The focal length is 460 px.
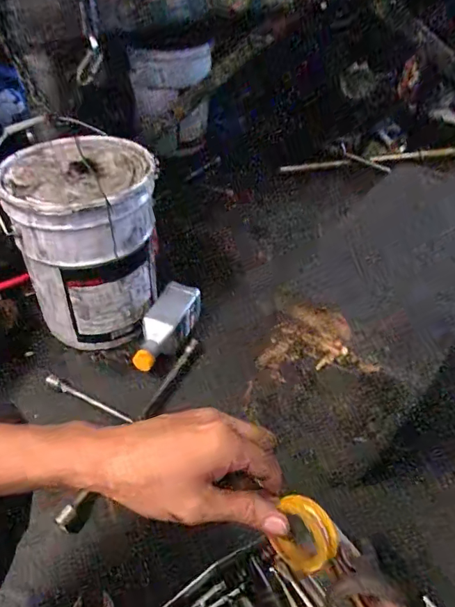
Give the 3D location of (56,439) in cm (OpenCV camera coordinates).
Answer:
(-11.6, 9.2, 29.4)

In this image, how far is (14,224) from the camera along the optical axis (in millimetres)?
794

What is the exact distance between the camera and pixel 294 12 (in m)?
1.14

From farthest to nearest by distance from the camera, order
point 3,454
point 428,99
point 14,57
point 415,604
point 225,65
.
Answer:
point 428,99 > point 225,65 > point 14,57 > point 415,604 > point 3,454

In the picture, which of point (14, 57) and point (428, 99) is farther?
point (428, 99)

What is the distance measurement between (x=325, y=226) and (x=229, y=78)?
1.510 ft

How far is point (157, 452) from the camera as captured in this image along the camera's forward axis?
29.4 centimetres

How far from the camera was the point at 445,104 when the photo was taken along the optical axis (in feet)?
5.43

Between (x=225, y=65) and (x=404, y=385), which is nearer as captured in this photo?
(x=404, y=385)

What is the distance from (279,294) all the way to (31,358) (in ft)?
2.12

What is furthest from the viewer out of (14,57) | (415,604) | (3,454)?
(14,57)

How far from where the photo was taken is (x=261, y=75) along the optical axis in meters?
1.23

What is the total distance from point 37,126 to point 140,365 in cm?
55.5

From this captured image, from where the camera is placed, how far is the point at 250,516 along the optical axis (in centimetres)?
30.8

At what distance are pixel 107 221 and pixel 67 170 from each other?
0.652 ft

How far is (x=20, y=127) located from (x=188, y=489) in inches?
34.70

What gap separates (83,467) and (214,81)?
1173 millimetres

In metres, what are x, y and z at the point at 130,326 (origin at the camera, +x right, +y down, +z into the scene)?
(-0.220, 0.054, 0.999)

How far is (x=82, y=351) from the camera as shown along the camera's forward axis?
99.7 centimetres

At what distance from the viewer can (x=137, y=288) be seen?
95.4 centimetres

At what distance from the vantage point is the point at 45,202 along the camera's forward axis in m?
0.76

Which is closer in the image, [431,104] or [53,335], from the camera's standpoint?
[53,335]

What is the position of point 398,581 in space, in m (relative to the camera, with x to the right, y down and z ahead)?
(0.249, 0.416, 0.706)
